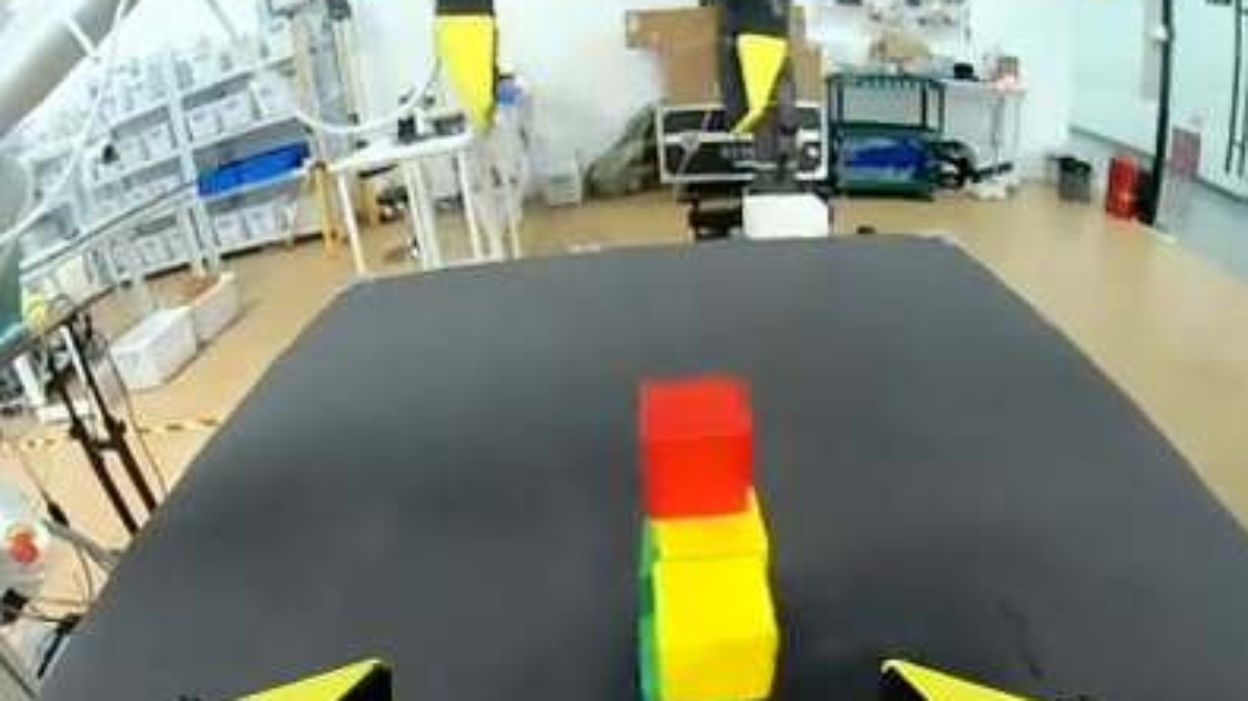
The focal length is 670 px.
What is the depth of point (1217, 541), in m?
0.27
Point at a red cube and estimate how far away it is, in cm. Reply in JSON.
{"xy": [690, 421], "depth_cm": 18.7}
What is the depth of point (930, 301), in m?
0.53
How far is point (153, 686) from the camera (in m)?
0.24
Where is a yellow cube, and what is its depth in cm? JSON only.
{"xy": [712, 601], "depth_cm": 17.1}
